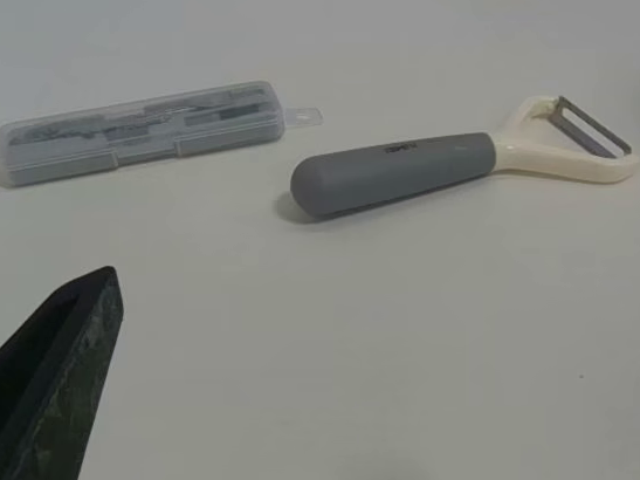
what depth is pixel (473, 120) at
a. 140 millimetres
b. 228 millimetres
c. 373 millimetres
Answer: c.
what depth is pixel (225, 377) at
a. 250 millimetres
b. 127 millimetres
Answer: a.
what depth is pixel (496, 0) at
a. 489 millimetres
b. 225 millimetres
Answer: a.
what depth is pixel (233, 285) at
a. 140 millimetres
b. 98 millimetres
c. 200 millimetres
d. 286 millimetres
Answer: d.
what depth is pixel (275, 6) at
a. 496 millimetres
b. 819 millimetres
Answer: a.
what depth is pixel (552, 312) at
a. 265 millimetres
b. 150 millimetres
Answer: a.
